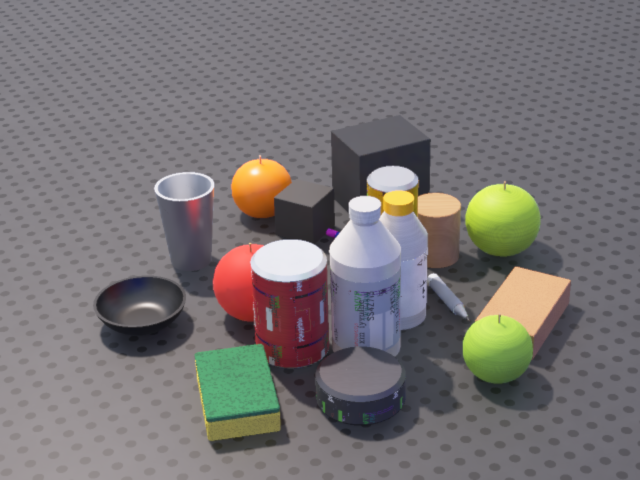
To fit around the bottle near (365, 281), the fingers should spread 0.2 ft.
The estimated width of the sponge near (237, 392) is 0.2 ft.
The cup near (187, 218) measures 0.2 ft across.
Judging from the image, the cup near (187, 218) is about 0.4 ft long.
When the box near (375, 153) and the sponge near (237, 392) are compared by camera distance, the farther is the box.
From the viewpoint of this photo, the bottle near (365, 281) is 3.9 ft away.
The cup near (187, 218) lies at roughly 4.5 ft from the camera.
